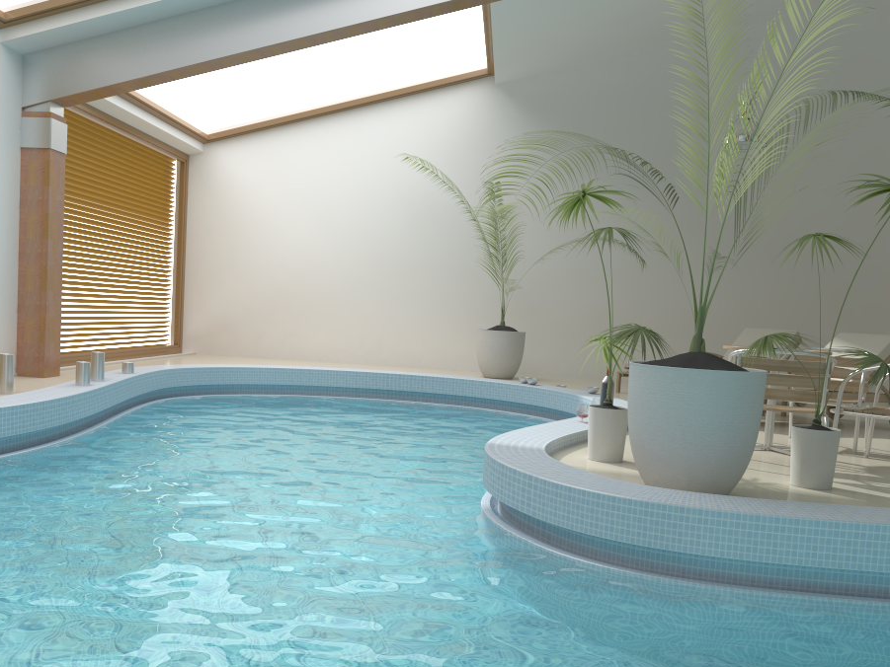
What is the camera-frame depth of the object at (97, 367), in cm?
769.3
